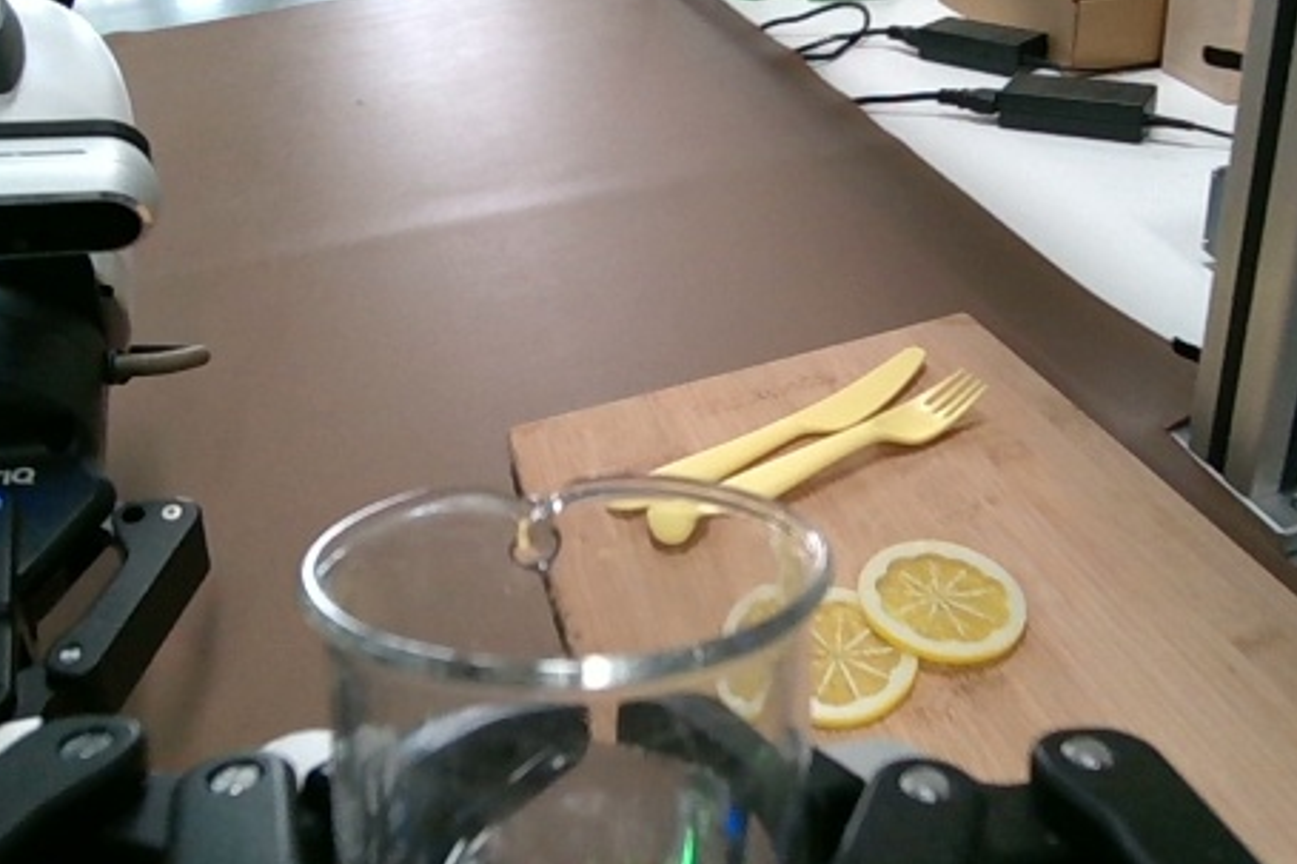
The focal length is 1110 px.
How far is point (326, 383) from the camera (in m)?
0.59
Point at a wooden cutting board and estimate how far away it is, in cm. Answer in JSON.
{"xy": [1161, 637], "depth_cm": 36.5}
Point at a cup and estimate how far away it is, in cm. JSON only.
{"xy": [574, 717], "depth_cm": 10.4}
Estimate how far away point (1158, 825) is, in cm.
10.4
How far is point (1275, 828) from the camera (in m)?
0.30
